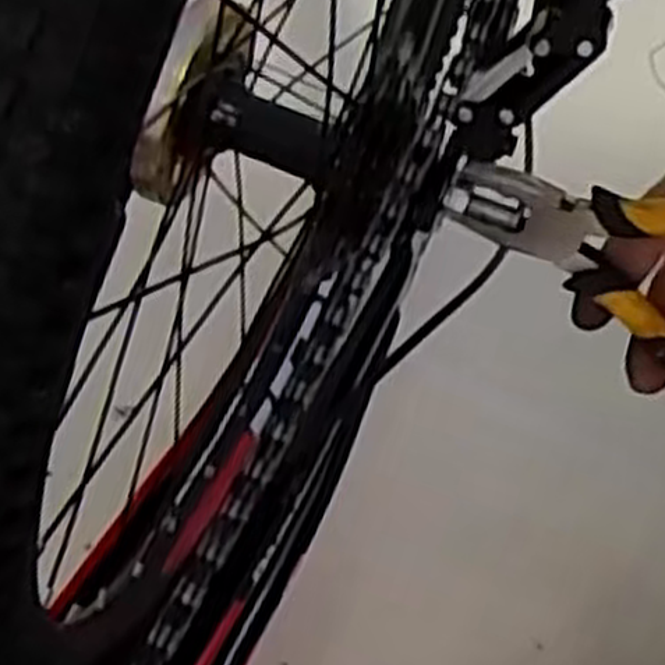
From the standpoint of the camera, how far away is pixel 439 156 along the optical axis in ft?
1.392

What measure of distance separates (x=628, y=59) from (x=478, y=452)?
0.357 meters

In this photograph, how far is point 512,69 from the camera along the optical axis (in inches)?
15.24

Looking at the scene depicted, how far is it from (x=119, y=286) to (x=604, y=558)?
0.586 metres

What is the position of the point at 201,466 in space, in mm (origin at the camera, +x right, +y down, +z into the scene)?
(-69, 70, 581)

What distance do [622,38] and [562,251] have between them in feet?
1.186

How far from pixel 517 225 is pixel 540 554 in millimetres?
525

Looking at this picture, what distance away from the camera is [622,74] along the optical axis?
760 mm

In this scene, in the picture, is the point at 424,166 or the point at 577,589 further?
the point at 577,589

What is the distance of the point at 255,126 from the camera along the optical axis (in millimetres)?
454

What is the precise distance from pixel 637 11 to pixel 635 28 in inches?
0.43

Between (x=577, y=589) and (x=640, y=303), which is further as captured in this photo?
(x=577, y=589)

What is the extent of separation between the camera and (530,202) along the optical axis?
1.453ft

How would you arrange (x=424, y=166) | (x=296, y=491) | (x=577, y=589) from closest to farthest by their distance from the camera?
(x=296, y=491) → (x=424, y=166) → (x=577, y=589)

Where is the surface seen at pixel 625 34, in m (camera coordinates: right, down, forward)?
(0.196, -0.200, 0.754)

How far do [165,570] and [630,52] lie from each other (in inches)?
18.75

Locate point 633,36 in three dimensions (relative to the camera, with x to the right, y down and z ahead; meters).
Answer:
(0.202, -0.198, 0.753)

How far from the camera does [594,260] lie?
44.6 cm

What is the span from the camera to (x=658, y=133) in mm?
764

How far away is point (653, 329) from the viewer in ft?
1.473

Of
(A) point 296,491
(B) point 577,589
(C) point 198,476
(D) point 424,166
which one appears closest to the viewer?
(A) point 296,491

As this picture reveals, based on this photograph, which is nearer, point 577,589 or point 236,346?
point 236,346

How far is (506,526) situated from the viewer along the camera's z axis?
923 mm
